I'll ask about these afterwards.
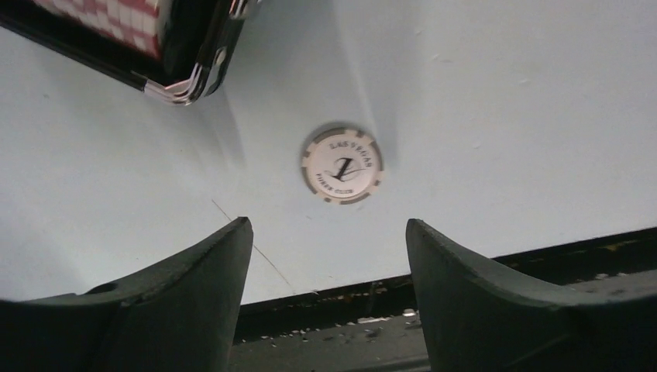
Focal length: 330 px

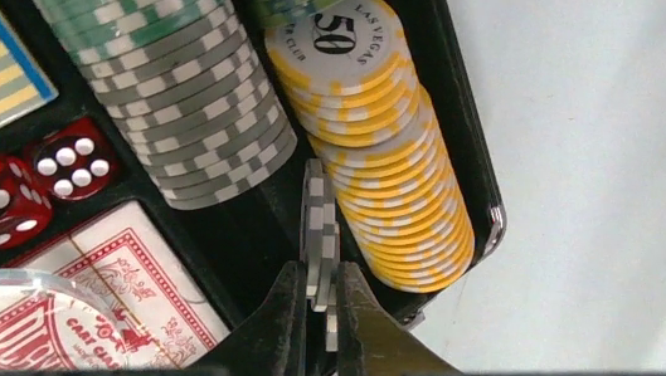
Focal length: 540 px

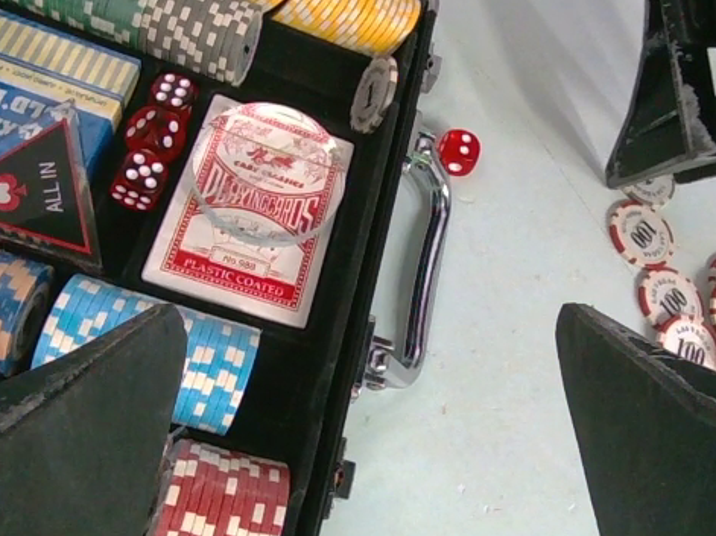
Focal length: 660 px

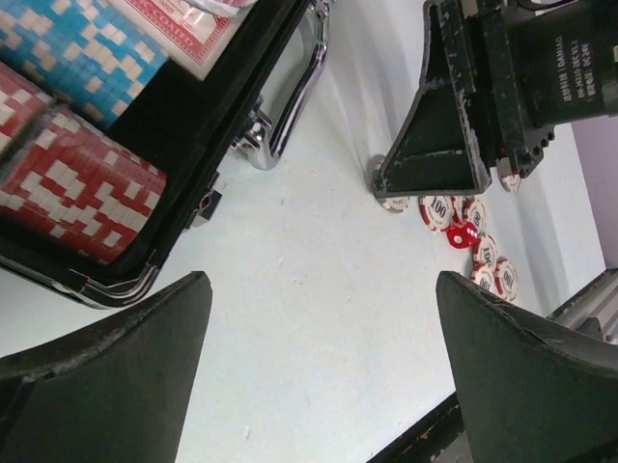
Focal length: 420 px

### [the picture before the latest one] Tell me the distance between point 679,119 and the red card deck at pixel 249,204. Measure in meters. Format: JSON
{"result_m": 0.203}

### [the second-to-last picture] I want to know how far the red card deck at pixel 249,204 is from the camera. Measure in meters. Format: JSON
{"result_m": 0.264}

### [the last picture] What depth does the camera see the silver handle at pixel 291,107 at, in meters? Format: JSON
{"result_m": 0.239}

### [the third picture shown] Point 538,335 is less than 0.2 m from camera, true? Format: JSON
{"result": false}

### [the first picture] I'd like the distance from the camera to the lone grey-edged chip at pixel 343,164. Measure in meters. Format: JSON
{"result_m": 0.165}

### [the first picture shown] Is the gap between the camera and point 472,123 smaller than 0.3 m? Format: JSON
{"result": true}

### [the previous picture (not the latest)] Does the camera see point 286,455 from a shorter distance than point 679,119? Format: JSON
{"result": true}

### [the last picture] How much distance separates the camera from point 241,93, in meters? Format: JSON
{"result_m": 0.188}

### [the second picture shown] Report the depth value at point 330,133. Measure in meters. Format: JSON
{"result_m": 0.155}

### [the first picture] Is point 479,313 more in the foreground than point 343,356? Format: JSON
{"result": true}

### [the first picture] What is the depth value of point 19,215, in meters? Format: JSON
{"result_m": 0.180}

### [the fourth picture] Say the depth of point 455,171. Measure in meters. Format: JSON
{"result_m": 0.231}

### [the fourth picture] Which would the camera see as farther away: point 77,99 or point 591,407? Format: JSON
{"result": "point 77,99"}

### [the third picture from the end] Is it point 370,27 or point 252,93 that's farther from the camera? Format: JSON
{"result": "point 370,27"}

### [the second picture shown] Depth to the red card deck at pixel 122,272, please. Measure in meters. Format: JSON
{"result_m": 0.150}

